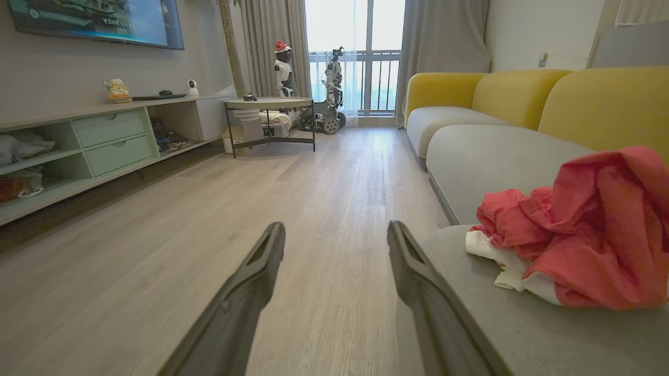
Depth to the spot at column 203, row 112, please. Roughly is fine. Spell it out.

two hundred ten centimetres

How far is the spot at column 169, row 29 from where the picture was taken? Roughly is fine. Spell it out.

two hundred eighteen centimetres

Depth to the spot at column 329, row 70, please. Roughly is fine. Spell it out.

three hundred twenty-one centimetres

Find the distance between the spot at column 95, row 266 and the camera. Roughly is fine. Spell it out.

ninety-six centimetres

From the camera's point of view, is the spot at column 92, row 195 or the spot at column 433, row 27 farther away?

the spot at column 433, row 27

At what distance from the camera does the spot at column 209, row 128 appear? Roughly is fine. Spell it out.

two hundred nineteen centimetres

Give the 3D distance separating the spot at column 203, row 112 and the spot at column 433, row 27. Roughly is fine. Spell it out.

two hundred seventy-eight centimetres

